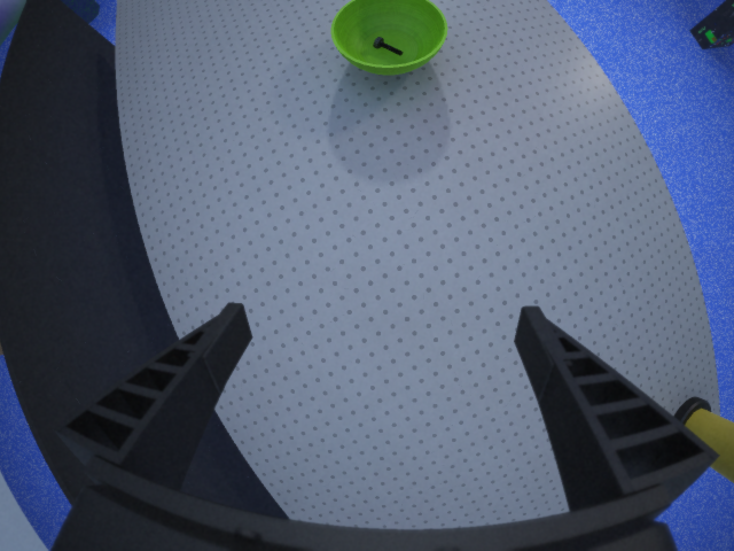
Measured from the camera, the bowl near (396, 29) is 309 mm away.
Taking depth into account, the surface at (180, 332) and the surface at (499, 87) are 452 mm apart.
The distance between the lens and the surface at (664, 293) is 284 mm.
